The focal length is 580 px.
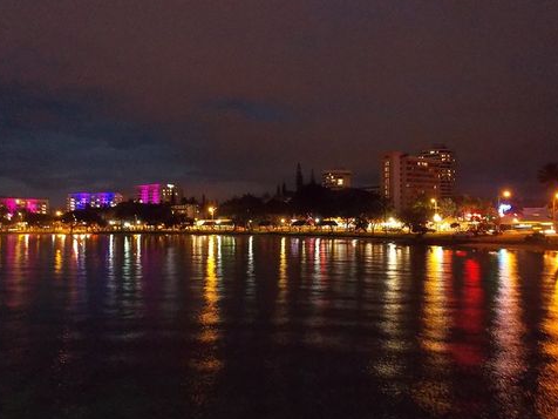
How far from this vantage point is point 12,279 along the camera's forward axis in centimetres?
2569

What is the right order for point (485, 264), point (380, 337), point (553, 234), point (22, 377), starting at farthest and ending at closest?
point (553, 234)
point (485, 264)
point (380, 337)
point (22, 377)

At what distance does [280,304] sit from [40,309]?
22.5ft

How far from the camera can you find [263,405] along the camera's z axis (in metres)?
7.77

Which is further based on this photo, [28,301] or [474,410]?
[28,301]

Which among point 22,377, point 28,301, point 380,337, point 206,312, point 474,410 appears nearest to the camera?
point 474,410

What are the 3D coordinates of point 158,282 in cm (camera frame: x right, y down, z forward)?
(-492, 298, 2381)

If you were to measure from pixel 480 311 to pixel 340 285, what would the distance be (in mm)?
7589

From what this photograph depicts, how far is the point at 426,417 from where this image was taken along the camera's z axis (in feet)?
23.8

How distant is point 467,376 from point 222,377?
3.89 meters

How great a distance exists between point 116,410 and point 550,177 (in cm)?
7907

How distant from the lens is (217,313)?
15412mm

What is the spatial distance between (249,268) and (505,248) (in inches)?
1076

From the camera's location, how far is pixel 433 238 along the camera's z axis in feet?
203

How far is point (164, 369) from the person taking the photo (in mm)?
9714

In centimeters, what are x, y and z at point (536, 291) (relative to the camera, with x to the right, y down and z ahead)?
(881, 281, 1946)

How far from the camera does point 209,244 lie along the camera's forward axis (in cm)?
6437

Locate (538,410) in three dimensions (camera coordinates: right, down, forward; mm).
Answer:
(3391, 2620, 7429)

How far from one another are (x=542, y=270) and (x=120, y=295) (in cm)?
1991

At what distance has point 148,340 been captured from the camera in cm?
1209

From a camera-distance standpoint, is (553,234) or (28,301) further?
(553,234)

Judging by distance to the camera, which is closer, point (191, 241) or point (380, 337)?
point (380, 337)

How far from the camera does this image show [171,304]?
17.1 meters
